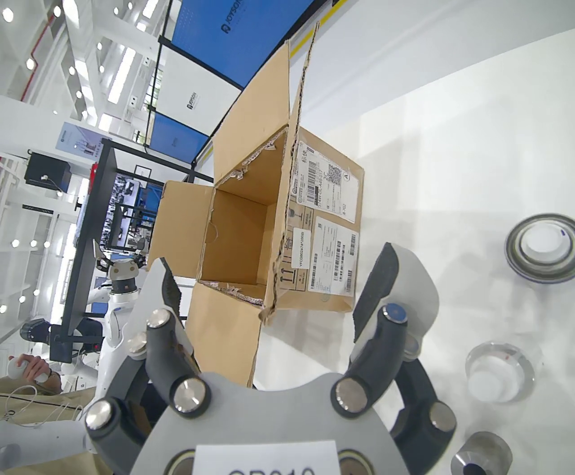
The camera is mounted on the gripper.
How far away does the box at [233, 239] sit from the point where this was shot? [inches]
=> 21.4
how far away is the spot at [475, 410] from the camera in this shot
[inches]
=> 7.7
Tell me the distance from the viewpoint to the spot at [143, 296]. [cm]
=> 9.2
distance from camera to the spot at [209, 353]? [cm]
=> 33.4
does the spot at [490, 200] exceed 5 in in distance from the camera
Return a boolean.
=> true
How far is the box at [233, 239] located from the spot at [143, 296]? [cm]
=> 45.5
